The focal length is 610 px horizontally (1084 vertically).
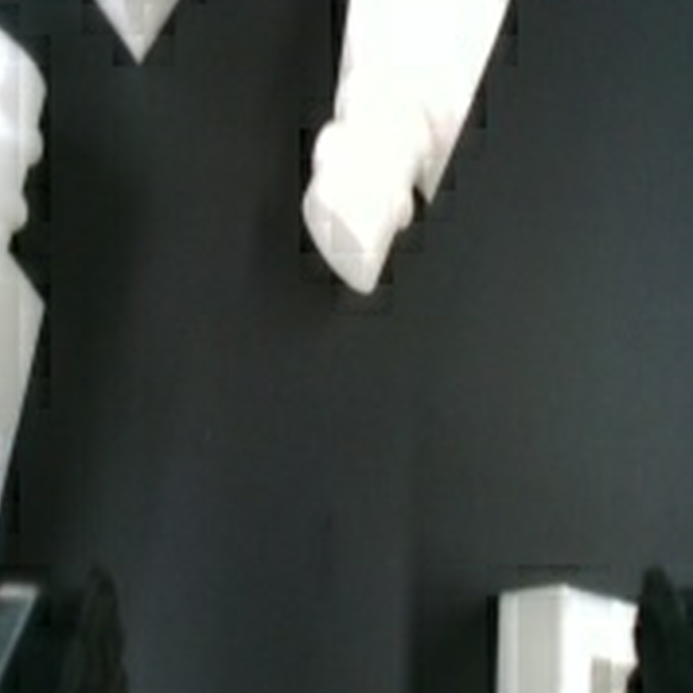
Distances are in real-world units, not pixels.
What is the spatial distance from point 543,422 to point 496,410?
0.040 feet

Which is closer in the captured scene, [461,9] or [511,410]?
[461,9]

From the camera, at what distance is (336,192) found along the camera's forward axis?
0.435ft

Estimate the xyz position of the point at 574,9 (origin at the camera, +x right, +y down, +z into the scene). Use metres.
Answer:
(0.064, -0.054, 0.173)

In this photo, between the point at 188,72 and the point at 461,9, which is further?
the point at 188,72

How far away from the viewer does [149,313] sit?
148mm

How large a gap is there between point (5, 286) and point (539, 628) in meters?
0.118

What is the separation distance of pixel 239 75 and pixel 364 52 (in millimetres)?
37

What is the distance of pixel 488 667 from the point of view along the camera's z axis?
148 mm

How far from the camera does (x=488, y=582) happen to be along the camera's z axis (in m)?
0.150

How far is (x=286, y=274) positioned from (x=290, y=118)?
0.078ft

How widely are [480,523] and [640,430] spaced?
45 millimetres

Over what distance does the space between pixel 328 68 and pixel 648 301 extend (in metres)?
0.092

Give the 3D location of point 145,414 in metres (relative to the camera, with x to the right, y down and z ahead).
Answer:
(-0.047, 0.009, 0.145)

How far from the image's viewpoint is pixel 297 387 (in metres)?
0.150

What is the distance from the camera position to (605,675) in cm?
13.4

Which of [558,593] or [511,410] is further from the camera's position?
[511,410]

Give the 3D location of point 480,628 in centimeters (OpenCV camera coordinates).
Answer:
(3.2, 3.8, 14.9)

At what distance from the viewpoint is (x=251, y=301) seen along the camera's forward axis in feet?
0.496

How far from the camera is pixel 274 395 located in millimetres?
149

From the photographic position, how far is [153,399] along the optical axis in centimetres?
14.5
